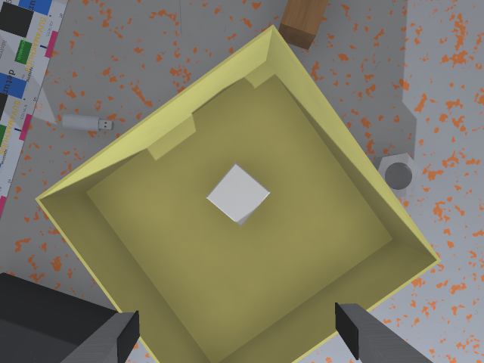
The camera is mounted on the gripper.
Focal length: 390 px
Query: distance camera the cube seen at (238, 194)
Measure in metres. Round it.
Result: Around 0.33 m.
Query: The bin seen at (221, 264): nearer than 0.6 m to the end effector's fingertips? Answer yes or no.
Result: Yes
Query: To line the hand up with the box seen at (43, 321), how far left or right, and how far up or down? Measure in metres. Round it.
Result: 0.16 m left and 0.07 m down in the end effector's frame.
